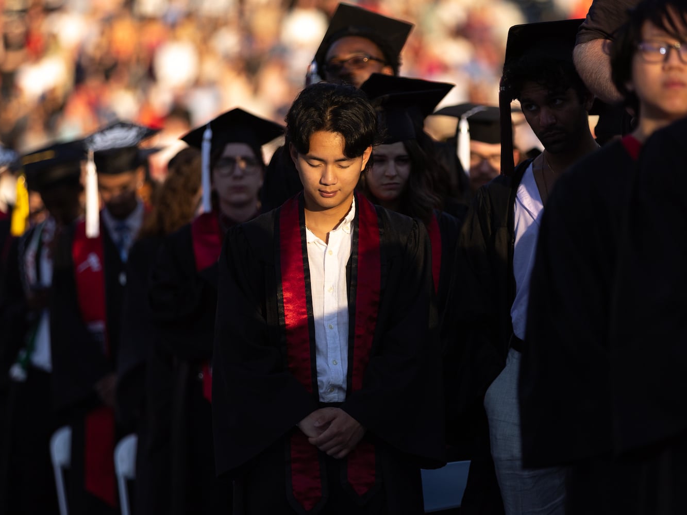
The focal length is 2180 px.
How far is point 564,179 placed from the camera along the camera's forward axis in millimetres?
4579

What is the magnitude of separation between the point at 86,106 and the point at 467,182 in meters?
18.9

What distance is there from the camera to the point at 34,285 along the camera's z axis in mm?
13356

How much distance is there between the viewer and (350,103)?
21.7 feet

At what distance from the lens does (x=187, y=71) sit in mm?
27466

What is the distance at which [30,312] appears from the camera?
1351 centimetres

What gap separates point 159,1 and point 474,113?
722 inches

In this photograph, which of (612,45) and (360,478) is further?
(360,478)

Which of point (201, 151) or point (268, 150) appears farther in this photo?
point (268, 150)

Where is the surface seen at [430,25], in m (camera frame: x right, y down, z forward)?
(0.98, -2.62, 24.60)

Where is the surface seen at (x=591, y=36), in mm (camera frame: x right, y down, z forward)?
(674, -600, 5926)

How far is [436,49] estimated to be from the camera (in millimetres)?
23947

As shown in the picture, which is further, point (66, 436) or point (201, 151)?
point (66, 436)

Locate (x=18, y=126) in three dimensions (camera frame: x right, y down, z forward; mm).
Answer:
(-4418, -1778, 29747)

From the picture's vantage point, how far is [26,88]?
1186 inches

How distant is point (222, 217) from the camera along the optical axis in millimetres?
9808

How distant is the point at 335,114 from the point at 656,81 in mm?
2123

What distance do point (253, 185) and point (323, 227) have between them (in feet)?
10.5

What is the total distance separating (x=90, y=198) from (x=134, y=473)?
6.29ft

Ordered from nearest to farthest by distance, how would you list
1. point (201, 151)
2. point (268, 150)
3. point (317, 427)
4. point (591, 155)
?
point (591, 155)
point (317, 427)
point (201, 151)
point (268, 150)

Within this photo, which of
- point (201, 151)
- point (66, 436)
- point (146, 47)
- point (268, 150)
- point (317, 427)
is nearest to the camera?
point (317, 427)

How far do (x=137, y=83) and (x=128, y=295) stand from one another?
17683mm

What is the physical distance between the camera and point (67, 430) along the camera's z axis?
12.6m
